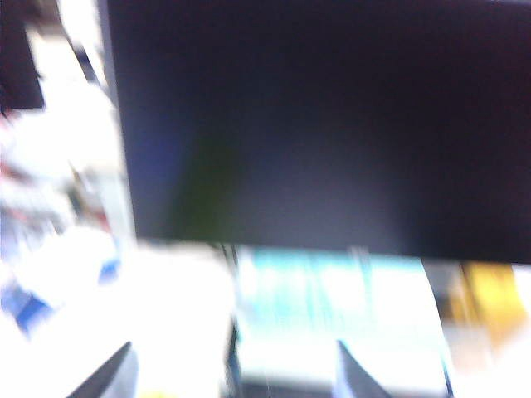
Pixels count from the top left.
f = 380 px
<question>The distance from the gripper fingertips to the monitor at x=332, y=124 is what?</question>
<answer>Something like 10.3 in.</answer>
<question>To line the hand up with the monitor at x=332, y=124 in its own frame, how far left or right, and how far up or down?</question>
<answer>The gripper should go 2.3 in to the right and 1.4 in down.</answer>
